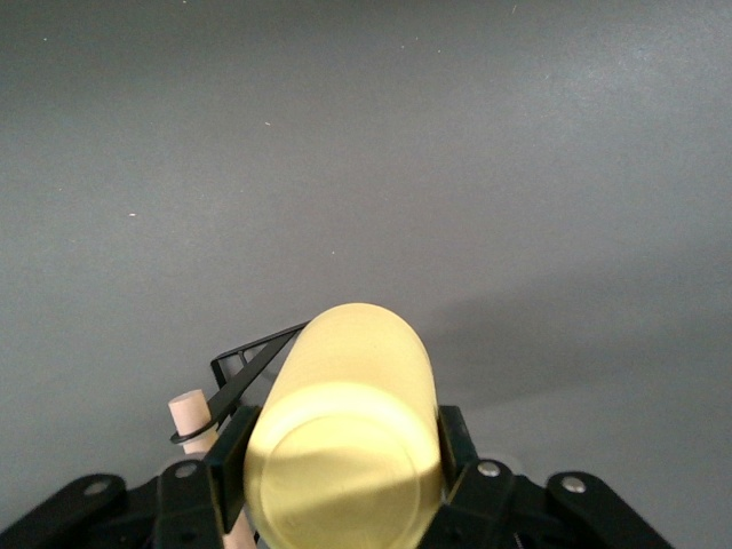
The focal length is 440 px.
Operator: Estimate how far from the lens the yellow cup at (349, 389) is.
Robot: 127 millimeters
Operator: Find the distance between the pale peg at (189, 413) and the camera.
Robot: 177 millimeters
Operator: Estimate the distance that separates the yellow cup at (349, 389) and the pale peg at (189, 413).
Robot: 86 millimeters
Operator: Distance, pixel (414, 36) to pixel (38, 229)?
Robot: 335 millimeters
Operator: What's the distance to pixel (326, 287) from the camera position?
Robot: 350 millimeters
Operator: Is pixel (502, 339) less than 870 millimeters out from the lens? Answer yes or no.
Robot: yes
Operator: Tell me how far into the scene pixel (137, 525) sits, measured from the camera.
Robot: 102 millimeters
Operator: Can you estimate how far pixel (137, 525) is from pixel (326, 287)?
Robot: 254 millimeters
